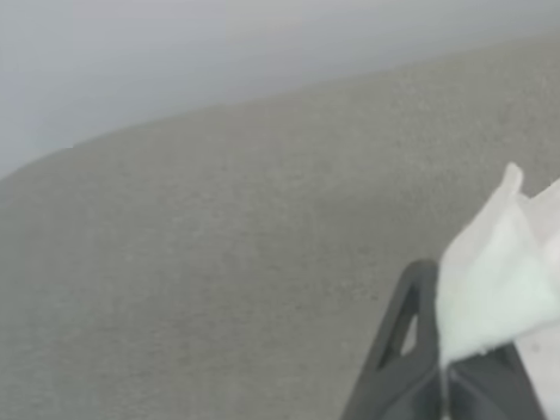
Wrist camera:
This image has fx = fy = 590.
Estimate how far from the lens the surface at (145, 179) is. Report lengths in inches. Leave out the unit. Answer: 16.1
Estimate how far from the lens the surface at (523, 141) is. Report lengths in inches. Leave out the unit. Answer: 13.3
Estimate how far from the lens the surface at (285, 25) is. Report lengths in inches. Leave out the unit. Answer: 20.7
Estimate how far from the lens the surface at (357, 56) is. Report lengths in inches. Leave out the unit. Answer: 22.3
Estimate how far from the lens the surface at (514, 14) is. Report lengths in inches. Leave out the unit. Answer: 20.6
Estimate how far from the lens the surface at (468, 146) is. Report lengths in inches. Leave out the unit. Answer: 13.7
